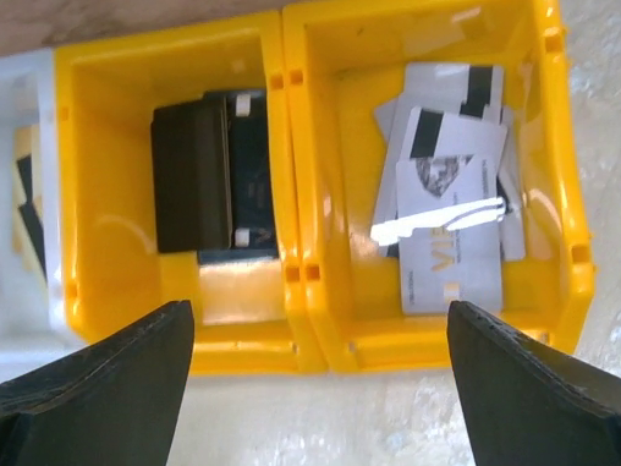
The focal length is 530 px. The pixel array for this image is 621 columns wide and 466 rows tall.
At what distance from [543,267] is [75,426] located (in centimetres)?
23.5

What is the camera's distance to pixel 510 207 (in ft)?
0.94

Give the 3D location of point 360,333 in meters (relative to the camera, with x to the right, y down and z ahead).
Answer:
(0.025, 0.051, 0.271)

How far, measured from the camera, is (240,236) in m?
0.32

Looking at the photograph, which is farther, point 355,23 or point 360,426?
point 360,426

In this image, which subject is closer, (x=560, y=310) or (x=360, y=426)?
(x=560, y=310)

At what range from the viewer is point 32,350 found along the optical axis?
1.022 feet

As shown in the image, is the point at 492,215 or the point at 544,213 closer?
the point at 544,213

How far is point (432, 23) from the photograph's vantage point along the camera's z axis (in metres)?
0.25

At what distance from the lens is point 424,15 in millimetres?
240

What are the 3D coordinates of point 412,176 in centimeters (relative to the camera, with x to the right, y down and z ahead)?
(5.7, -3.2, 29.5)

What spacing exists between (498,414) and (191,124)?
0.27m

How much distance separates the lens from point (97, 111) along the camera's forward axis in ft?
0.92

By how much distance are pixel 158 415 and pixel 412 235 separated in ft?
0.66

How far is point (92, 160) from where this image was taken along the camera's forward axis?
0.28m

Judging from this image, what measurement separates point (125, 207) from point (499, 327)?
240 mm

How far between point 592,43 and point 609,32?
0.034 feet

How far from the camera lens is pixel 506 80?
28.8 centimetres

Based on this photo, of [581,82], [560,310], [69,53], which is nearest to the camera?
[560,310]

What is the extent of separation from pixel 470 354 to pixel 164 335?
7.1 cm

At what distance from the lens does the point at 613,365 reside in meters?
0.28

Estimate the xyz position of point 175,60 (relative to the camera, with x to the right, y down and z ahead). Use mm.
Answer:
(-69, -88, 271)

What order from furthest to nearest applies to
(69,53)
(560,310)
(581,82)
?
(581,82) → (69,53) → (560,310)
